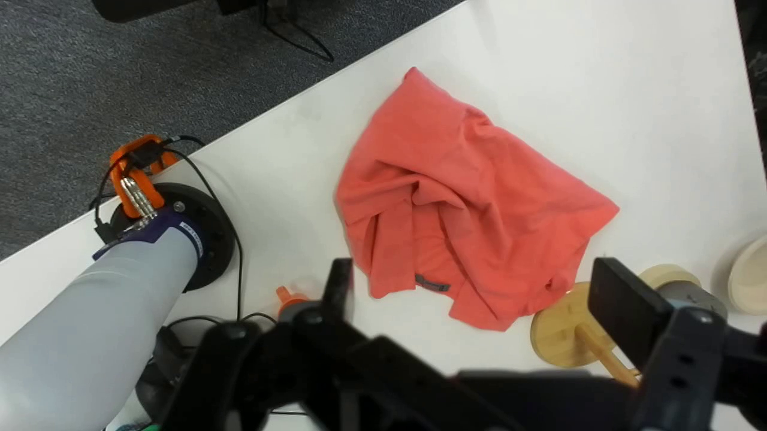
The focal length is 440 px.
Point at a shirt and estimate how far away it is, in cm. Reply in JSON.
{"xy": [509, 179], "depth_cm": 61.3}
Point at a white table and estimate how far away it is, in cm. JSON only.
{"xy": [648, 120], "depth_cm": 62.7}
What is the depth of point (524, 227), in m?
0.64
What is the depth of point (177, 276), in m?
0.50
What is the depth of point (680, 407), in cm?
7.6
